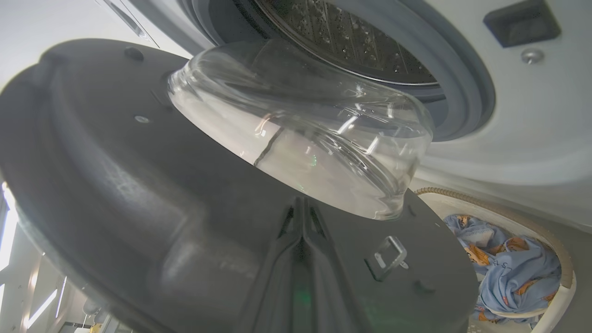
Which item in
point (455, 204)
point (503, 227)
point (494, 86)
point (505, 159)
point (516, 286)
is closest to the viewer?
point (494, 86)

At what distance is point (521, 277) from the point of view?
31.5cm

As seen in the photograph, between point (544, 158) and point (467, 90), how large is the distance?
98mm

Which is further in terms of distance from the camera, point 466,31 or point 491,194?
point 491,194

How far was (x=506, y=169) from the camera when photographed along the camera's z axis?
8.81 inches

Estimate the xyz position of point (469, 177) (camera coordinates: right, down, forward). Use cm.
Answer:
(24.7, 1.9, 31.7)

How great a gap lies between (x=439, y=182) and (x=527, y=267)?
0.573 feet

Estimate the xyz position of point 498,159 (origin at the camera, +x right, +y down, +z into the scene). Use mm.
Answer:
(195, -4, 212)

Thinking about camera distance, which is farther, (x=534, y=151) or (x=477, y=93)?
(x=534, y=151)

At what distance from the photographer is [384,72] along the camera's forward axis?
1.185 ft

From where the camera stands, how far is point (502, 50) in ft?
0.309

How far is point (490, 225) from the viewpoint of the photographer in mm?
389

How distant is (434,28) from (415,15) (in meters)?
0.011

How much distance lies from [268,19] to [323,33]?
9.9 centimetres

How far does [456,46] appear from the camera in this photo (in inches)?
4.08

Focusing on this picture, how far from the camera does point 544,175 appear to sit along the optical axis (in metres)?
0.187

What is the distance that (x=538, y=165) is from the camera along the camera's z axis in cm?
17.7

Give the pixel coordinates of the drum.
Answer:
[351,42]
